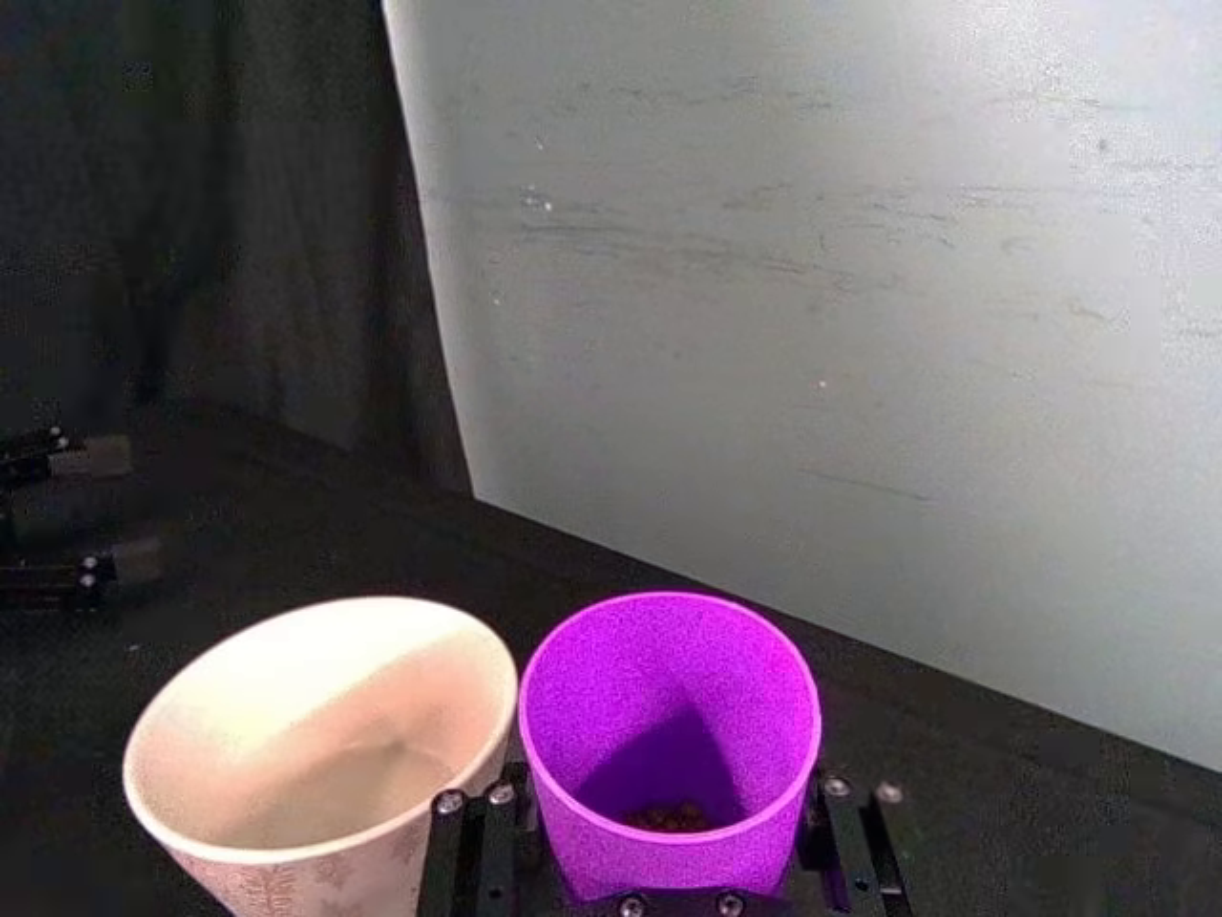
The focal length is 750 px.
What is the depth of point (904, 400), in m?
0.663
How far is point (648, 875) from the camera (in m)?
0.113
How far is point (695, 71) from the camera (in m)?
0.673
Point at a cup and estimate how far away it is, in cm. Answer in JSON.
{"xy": [287, 765], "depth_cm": 31.9}
